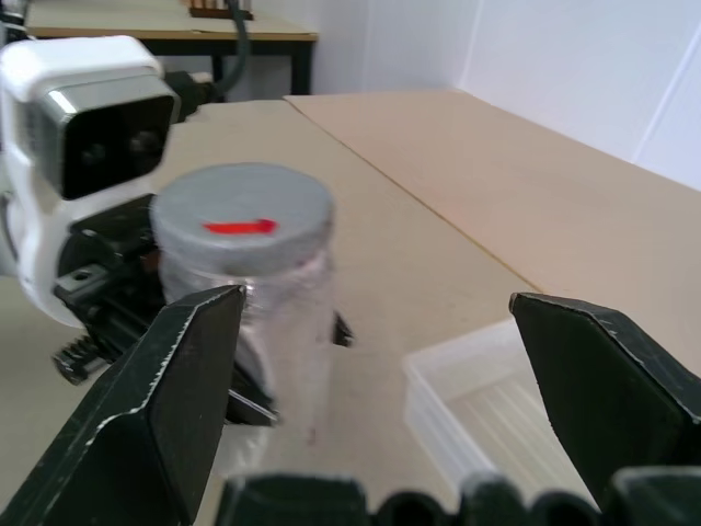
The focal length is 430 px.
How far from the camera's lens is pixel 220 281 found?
112mm

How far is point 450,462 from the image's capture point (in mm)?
217

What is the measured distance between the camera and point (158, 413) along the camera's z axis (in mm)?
60

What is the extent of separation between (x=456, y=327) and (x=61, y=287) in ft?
0.804

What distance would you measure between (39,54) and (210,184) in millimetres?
61

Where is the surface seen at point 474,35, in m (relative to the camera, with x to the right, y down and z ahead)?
(0.248, -0.434, 0.822)

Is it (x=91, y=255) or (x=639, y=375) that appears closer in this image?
(x=639, y=375)

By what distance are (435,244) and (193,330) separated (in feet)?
1.143

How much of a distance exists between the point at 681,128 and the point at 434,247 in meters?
0.450

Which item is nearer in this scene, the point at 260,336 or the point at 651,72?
the point at 260,336

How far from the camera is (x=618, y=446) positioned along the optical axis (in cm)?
6.9

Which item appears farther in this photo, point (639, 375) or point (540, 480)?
point (540, 480)

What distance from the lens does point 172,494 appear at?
0.206ft

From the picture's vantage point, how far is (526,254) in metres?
0.402

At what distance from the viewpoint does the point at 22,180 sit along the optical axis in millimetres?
143

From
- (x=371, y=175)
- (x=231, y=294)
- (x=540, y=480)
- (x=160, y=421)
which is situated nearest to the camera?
(x=160, y=421)

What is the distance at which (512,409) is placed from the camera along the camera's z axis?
0.833 ft

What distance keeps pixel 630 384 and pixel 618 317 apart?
0.044 ft

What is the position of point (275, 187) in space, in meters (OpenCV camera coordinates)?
(-0.020, -0.022, 0.127)

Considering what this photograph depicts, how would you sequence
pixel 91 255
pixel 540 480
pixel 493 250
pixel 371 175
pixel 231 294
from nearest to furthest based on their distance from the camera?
pixel 231 294 → pixel 91 255 → pixel 540 480 → pixel 493 250 → pixel 371 175

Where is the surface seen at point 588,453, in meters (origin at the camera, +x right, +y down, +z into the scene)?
(0.043, 0.034, 0.076)

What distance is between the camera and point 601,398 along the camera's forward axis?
0.072 meters

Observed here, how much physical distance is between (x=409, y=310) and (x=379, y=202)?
0.176m
